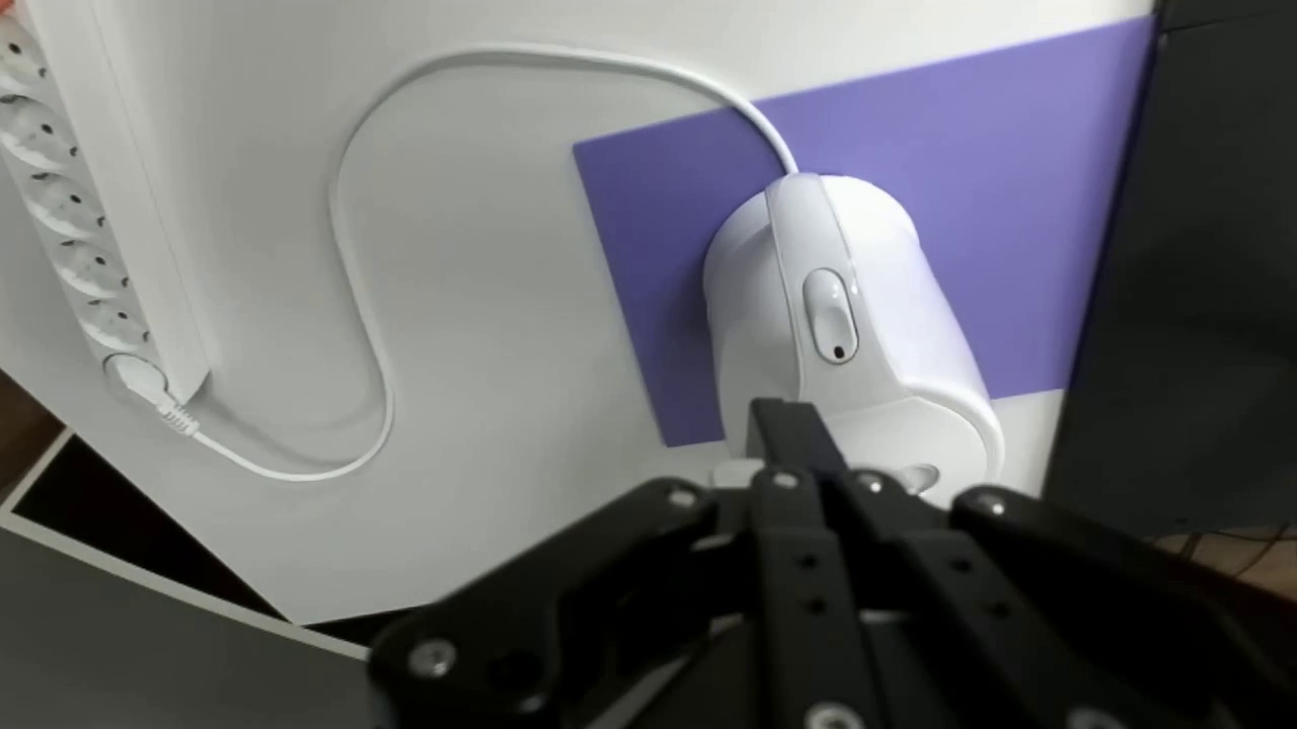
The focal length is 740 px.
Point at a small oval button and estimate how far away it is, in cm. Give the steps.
Location: (832, 317)
Opposite edges: (816, 269), (842, 364)
Size in pixels = √((842 − 816)² + (364 − 269)²) = 98 px
Actual size ≈ 3.9 cm
Depth = focal length × actual size ÷ size in pixels = 740 × 3.9 ÷ 98 = 29.4 cm
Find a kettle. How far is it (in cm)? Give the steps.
Location: (918, 304)
Opposite edges: (718, 396), (949, 306)
Size in pixels = √((949 − 718)² + (396 − 306)²) = 248 px
Actual size ≈ 12.3 cm
Depth = focal length × actual size ÷ size in pixels = 740 × 12.3 ÷ 248 = 36.7 cm
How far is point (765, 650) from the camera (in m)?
0.082
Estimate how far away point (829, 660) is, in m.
0.078
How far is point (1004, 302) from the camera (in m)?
0.489
